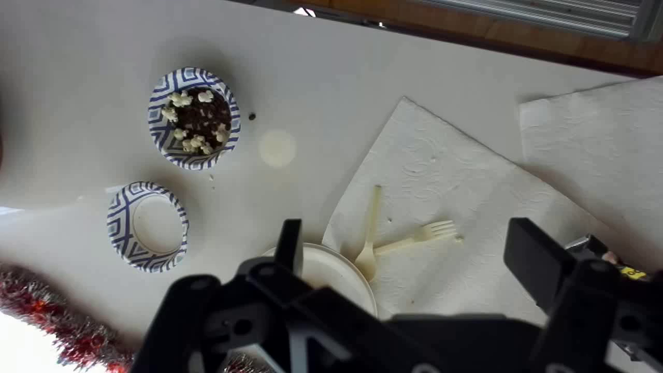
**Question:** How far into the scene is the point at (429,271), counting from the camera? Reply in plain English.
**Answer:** The camera depth at the point at (429,271) is 55.7cm.

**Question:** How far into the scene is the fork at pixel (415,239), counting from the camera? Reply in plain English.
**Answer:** The camera depth at the fork at pixel (415,239) is 55.4cm.

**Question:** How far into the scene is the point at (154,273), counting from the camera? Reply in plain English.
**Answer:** The camera depth at the point at (154,273) is 66.4cm.

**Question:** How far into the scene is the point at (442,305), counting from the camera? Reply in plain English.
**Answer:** The camera depth at the point at (442,305) is 55.8cm.

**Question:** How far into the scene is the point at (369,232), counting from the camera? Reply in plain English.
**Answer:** The camera depth at the point at (369,232) is 55.9cm.

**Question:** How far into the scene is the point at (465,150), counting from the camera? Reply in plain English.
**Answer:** The camera depth at the point at (465,150) is 52.3cm.

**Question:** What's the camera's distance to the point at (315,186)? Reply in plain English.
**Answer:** From where the picture was taken, the point at (315,186) is about 57.8cm away.

